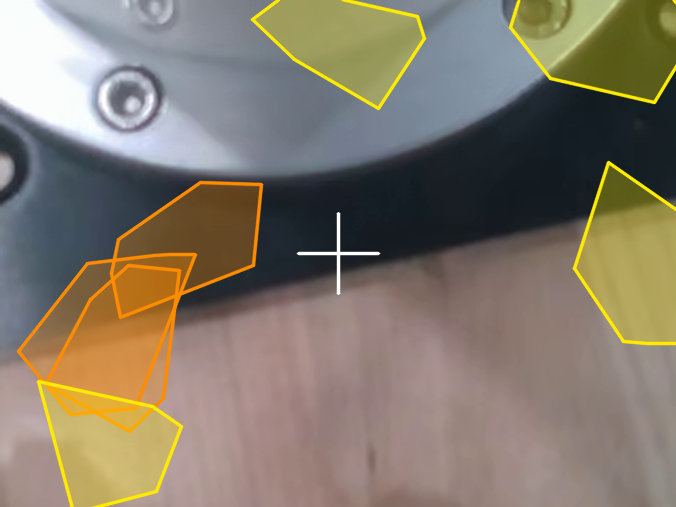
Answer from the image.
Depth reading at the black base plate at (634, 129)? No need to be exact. about 18 cm
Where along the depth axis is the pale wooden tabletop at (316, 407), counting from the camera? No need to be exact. about 18 cm
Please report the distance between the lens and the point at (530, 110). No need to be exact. about 18 cm
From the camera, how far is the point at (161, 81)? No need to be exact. about 17 cm
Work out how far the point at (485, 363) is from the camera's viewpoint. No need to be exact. about 18 cm
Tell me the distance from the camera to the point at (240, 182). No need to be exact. about 17 cm
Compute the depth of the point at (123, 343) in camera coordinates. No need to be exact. about 18 cm
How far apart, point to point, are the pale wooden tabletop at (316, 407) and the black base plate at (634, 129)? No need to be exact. about 6 cm
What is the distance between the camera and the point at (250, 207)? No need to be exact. about 18 cm
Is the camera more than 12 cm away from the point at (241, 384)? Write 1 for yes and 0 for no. 1
